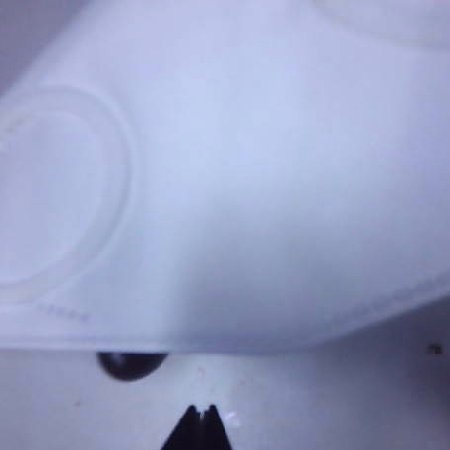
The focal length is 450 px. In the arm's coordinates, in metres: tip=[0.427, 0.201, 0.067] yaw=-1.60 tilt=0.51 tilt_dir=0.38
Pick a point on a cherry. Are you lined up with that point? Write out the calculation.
Cherry: pixel (131, 363)
Where the gripper would land: (235, 359)
Offset right in the picture ≈ -0.022 m
Offset up in the picture ≈ 0.003 m
Picture right, in the arm's axes = (cos(yaw), sin(yaw)) = (cos(-1.60), sin(-1.60)) = (-0.029, -1.000)
Picture up, in the arm's axes = (-sin(yaw), cos(yaw)) = (1.000, -0.029)
Move = offset right * picture right + offset up * picture up = -0.022 * (-0.029, -1.000) + 0.003 * (1.000, -0.029) = (0.004, 0.022) m
New position = tip + move = (0.427, 0.201) + (0.004, 0.022) = (0.431, 0.223) m
Distance to move = sqrt(0.004^2 + 0.022^2) = 0.022 m
Lined up (within 0.02 m)? 0.022 >= 0.02, so no
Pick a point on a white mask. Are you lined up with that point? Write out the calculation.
White mask: pixel (247, 188)
Where the gripper would land: (235, 359)
Offset right in the picture ≈ 0.003 m
Offset up in the picture ≈ 0.047 m
Picture right, in the arm's axes = (cos(yaw), sin(yaw)) = (cos(-1.60), sin(-1.60)) = (-0.029, -1.000)
Picture up, in the arm's axes = (-sin(yaw), cos(yaw)) = (1.000, -0.029)
Move = offset right * picture right + offset up * picture up = 0.003 * (-0.029, -1.000) + 0.047 * (1.000, -0.029) = (0.047, -0.004) m
New position = tip + move = (0.427, 0.201) + (0.047, -0.004) = (0.474, 0.197) m
Distance to move = sqrt(0.047^2 + (-0.004)^2) = 0.047 m
Lined up (within 0.02 m)? 0.047 >= 0.02, so no
